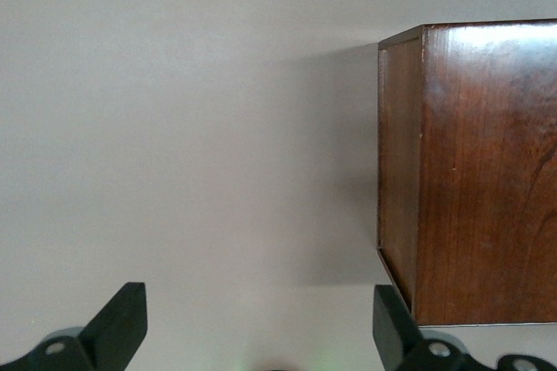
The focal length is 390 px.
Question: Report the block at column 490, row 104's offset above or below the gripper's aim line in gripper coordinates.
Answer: 0.098 metres up

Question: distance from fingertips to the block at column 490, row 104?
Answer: 0.350 metres

